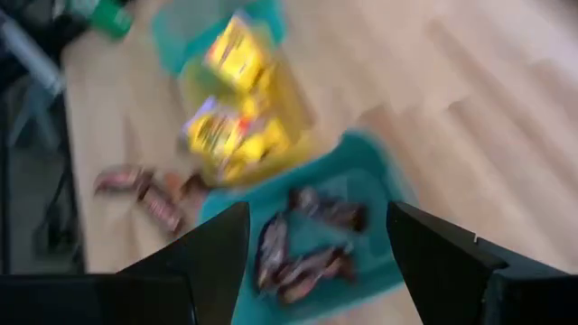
Is my end effector aligned on the teal bin at (354,174) inside 40 mm? No.
Tell me the along-axis distance from the gripper's tips to the teal bin at (354,174). 222 mm.
